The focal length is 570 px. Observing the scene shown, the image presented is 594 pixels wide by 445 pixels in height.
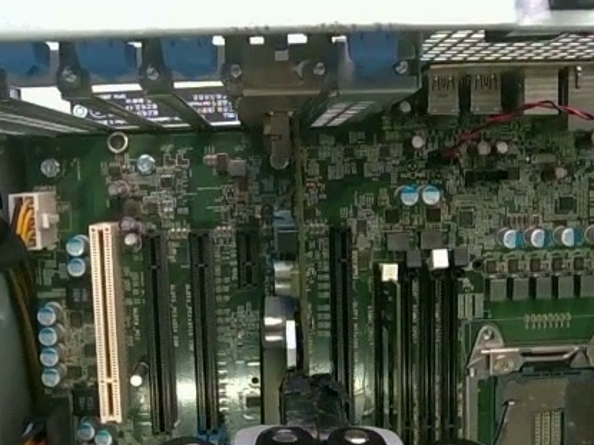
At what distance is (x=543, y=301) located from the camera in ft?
0.85

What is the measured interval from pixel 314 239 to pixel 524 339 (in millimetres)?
108

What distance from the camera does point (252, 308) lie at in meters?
0.25

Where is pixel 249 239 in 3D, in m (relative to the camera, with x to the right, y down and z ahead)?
(-0.021, 0.007, 0.248)

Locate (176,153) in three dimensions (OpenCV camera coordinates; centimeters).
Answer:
(-5.3, -3.0, 24.6)

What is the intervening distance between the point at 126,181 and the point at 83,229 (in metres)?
0.03

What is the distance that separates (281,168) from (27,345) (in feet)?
0.45

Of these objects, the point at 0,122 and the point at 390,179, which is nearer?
the point at 0,122

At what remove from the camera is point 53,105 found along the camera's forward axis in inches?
6.40

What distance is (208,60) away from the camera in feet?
0.42

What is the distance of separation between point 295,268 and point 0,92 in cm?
9.8

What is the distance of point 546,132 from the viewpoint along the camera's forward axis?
0.25 m

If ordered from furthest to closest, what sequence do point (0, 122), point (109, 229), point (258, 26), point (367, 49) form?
point (109, 229) → point (0, 122) → point (367, 49) → point (258, 26)

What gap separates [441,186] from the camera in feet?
0.83

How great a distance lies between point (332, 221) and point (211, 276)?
0.06 m

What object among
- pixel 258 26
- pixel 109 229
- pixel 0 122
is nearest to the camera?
pixel 258 26

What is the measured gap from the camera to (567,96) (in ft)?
0.74

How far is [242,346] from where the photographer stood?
0.25 metres

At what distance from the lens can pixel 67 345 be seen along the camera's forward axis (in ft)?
0.81

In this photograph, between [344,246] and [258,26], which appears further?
[344,246]

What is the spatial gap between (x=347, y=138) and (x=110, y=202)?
108 millimetres

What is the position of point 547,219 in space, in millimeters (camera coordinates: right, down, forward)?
(113, -1, 257)

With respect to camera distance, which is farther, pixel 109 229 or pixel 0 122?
pixel 109 229
